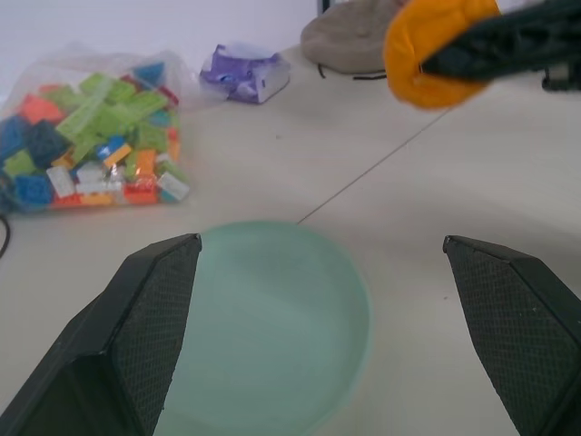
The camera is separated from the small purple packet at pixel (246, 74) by 55.7 centimeters.
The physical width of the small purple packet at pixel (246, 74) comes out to 13.6 centimeters.
